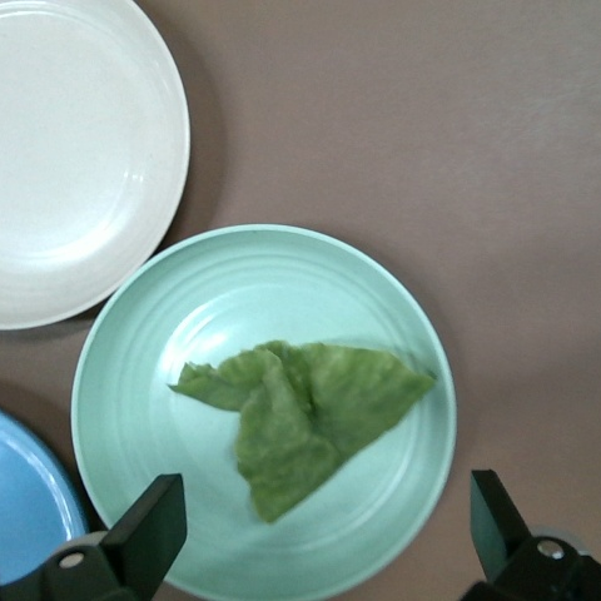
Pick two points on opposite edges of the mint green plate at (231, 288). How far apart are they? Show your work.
Physical size ≈ 19.1 cm
Edge pixels: (71, 413), (455, 413)
Size in the image = 455 - 71 = 384 px
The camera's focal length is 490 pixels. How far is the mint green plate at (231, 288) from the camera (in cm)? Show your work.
Depth = focal length · physical size / size in the image = 490 · 19.1 / 384 = 24.4 cm
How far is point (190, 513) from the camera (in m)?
0.260
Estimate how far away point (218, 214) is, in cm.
27.0
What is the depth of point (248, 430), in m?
0.247
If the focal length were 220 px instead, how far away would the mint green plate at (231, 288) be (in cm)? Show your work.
Depth = focal length · physical size / size in the image = 220 · 19.1 / 384 = 10.9 cm
